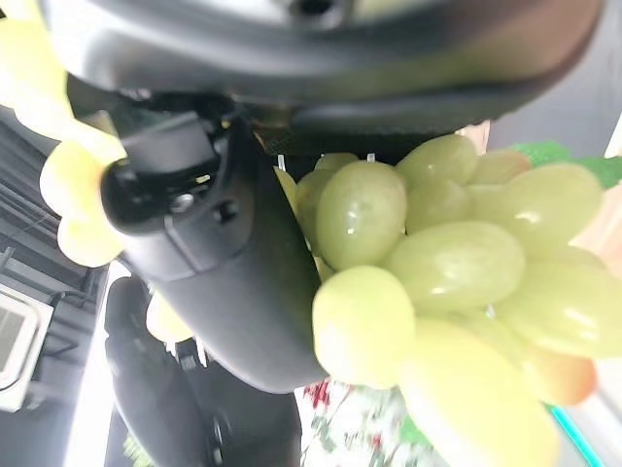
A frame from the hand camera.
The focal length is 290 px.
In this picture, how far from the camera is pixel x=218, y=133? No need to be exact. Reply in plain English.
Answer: The range from the camera to pixel x=218, y=133 is 6cm.
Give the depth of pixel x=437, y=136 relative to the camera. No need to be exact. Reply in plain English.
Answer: The z-distance from the camera to pixel x=437, y=136 is 9cm.
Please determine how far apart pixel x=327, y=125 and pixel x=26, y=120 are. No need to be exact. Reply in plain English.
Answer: Going straight from pixel x=327, y=125 to pixel x=26, y=120 covers 9cm.
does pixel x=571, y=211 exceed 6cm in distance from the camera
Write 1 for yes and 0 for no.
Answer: 1
